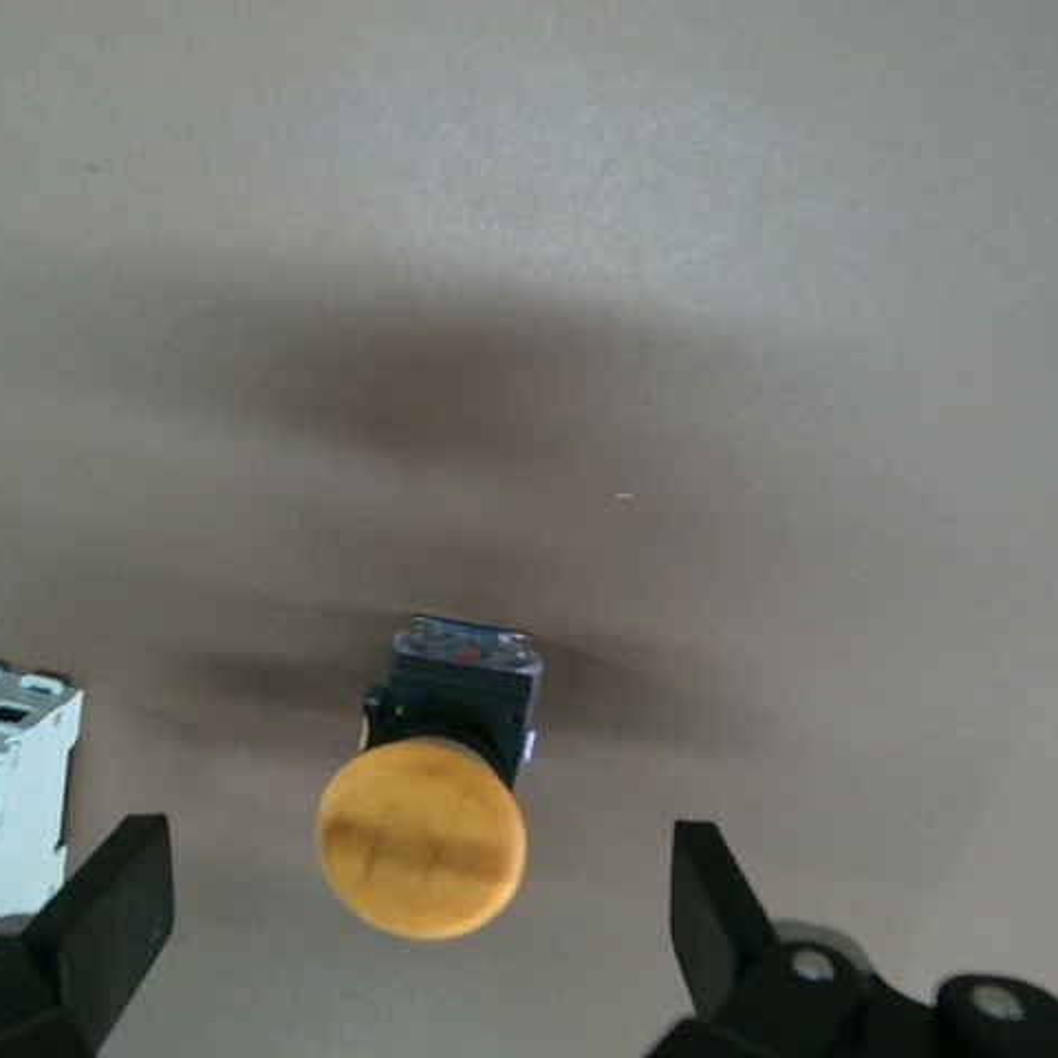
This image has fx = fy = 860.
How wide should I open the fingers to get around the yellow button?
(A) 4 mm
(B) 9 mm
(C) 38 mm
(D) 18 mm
C
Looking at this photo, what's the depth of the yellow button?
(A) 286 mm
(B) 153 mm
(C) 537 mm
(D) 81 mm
B
